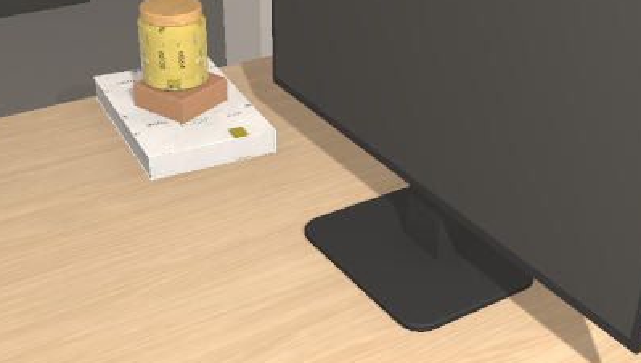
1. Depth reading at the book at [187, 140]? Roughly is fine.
1.20 m
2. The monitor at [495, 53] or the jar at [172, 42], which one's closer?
The monitor
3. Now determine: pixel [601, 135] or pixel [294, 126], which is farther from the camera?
Pixel [294, 126]
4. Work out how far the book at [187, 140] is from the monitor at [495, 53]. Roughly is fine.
0.48 m
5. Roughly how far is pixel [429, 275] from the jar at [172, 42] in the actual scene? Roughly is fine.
0.44 m
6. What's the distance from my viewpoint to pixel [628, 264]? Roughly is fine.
0.77 m
